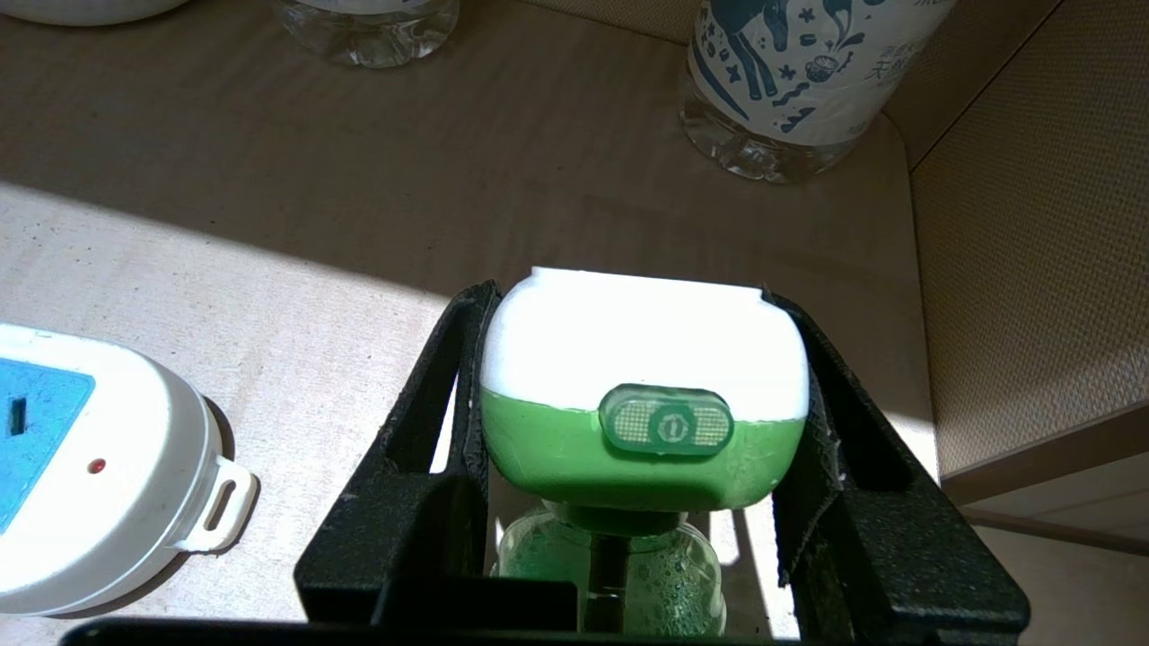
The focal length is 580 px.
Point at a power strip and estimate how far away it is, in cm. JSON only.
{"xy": [85, 475], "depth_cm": 10.9}
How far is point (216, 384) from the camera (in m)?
0.149
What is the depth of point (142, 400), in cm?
11.7
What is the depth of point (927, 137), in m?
0.218
